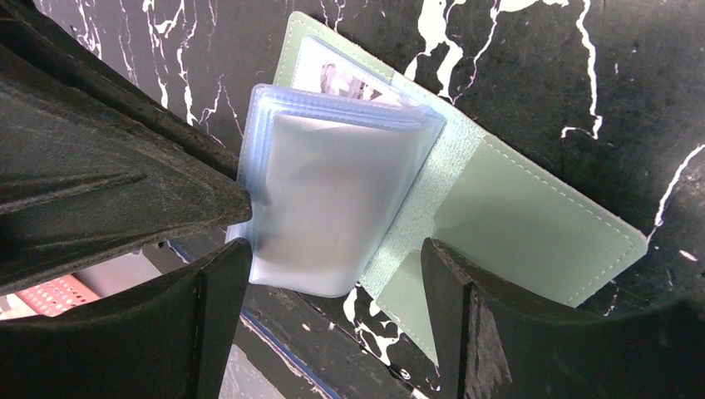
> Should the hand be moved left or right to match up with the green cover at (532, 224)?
It's right for the green cover at (532, 224).
